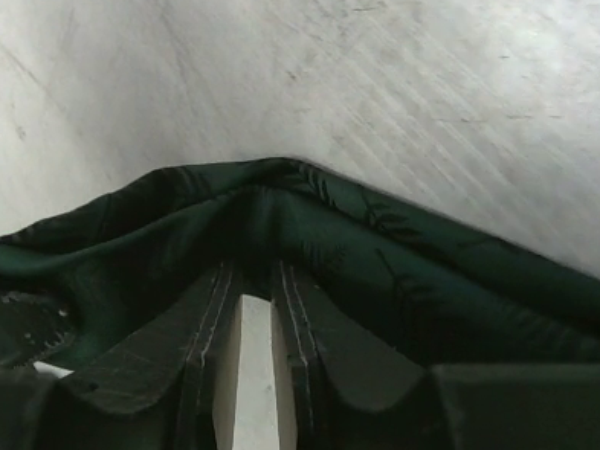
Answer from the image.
Tell me which of the spot at column 460, row 144 and the spot at column 315, row 147 sits nearer to the lens. Return JSON.
=> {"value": "spot at column 460, row 144"}
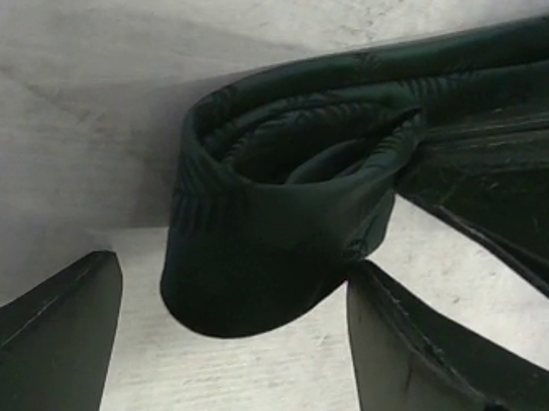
Tell me which of the spot at column 455, row 220 and the spot at column 48, row 26 sits nearer to the lens. Return JSON.
=> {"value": "spot at column 48, row 26"}
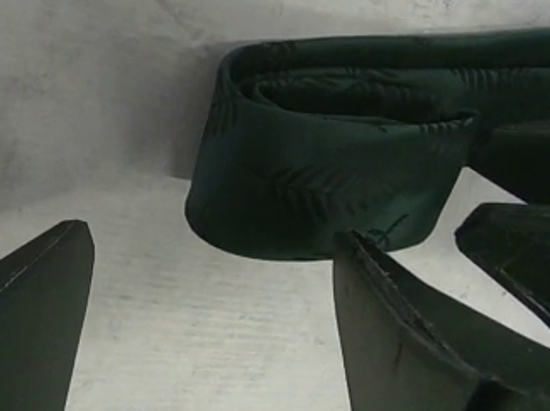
Tell me which of the spot at column 322, row 205 and the spot at column 254, row 322 sits nearer to the lens. Return JSON.
=> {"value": "spot at column 322, row 205"}
